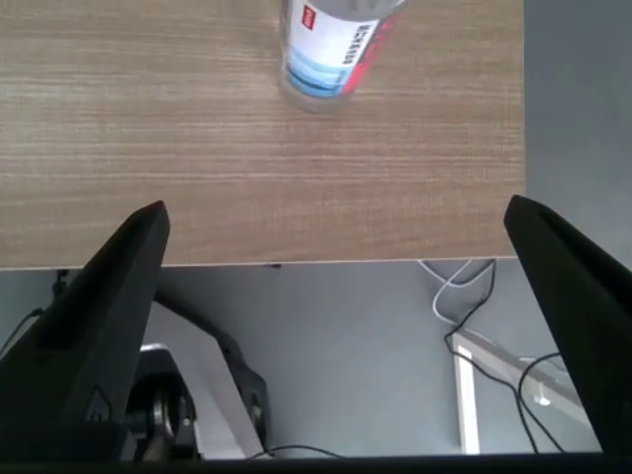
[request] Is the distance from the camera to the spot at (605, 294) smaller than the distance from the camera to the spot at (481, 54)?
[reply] Yes
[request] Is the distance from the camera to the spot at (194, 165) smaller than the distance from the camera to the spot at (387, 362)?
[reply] Yes
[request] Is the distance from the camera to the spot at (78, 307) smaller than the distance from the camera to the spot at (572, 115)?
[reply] Yes
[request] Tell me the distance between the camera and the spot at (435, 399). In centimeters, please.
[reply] 107.9 centimeters
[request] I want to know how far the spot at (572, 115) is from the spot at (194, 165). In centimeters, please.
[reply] 116.5 centimeters
